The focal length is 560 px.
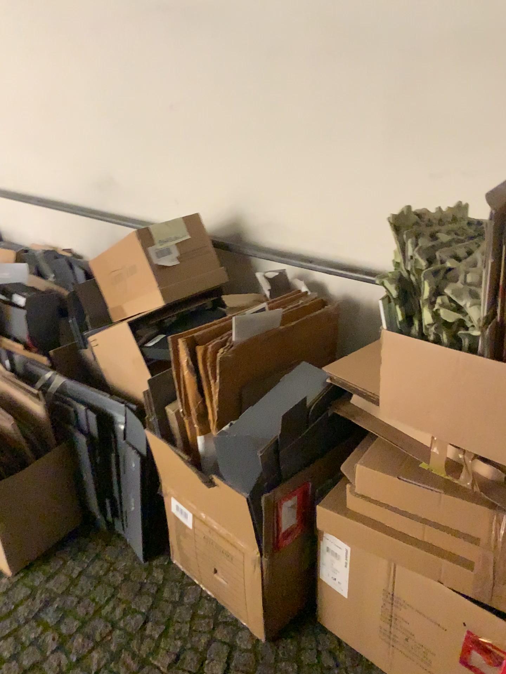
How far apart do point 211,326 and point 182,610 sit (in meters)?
0.83

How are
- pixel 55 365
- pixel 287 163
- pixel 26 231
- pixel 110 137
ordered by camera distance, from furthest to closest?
pixel 26 231
pixel 110 137
pixel 55 365
pixel 287 163

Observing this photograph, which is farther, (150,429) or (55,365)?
(55,365)

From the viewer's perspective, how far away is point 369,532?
1187mm

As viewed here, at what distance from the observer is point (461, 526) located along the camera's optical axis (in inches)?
40.9

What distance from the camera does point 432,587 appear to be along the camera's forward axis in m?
1.18

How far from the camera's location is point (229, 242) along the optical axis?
1.99 m

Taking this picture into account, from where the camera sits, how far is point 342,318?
170 cm

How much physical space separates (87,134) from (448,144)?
1579mm

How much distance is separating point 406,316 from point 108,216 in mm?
1737

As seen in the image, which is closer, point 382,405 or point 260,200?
point 382,405

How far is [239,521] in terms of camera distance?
1.37 m

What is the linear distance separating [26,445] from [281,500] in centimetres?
84

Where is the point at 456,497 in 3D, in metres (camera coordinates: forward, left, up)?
(1.04, -0.38, -0.31)

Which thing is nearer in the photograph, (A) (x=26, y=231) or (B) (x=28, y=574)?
(B) (x=28, y=574)

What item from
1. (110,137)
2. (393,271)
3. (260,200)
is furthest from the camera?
(110,137)

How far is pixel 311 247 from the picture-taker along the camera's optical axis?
176cm

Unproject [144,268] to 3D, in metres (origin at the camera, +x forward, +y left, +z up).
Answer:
(1.75, 0.34, 0.19)

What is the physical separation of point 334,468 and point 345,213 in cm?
73

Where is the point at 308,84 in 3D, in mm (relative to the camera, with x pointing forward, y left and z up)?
(1587, -160, 699)

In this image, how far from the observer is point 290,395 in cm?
133

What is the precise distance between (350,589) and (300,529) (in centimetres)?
19

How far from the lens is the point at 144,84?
79.8 inches
